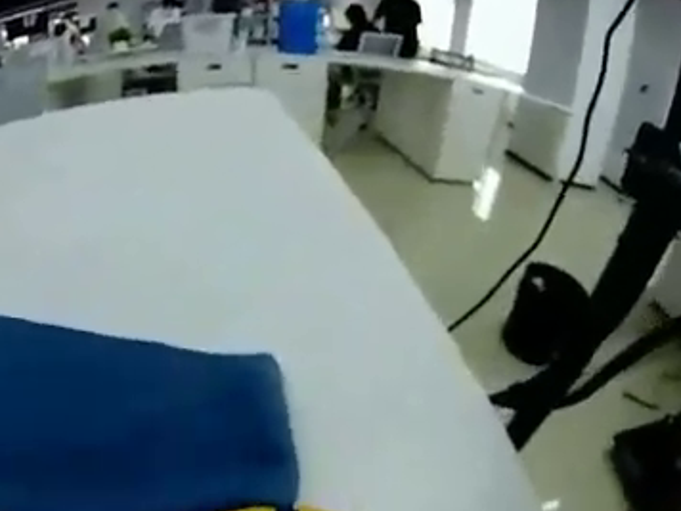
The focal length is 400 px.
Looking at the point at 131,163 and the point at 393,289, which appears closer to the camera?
the point at 393,289

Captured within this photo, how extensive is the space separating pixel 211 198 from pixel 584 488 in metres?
1.309

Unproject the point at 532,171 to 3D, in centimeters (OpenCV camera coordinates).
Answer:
(183.8, -84.8, 352.7)

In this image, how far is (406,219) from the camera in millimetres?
2171

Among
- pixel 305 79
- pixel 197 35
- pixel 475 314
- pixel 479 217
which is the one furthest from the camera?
pixel 479 217

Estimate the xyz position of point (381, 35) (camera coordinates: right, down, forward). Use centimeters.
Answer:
(41.4, -191.3, 314.9)

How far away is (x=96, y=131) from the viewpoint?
0.562 m

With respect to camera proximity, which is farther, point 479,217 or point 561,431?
point 479,217

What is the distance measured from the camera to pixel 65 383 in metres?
0.155

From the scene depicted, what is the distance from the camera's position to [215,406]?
0.529 ft

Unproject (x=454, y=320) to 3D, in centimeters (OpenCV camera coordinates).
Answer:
(43.8, 23.6, 149.7)

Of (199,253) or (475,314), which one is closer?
(199,253)

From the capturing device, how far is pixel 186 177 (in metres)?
0.392

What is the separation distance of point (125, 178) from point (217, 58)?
1.834 metres

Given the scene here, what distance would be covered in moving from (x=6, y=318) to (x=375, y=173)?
264.7 centimetres

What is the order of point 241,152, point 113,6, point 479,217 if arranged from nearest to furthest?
point 241,152, point 479,217, point 113,6

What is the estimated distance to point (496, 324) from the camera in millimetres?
1519

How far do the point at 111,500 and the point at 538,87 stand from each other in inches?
166.82

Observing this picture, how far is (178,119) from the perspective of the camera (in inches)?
23.81

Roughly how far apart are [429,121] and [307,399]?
274.9 centimetres

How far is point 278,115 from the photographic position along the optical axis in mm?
648

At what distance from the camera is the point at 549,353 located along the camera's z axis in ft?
4.375

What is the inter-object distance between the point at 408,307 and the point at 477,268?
1704 millimetres
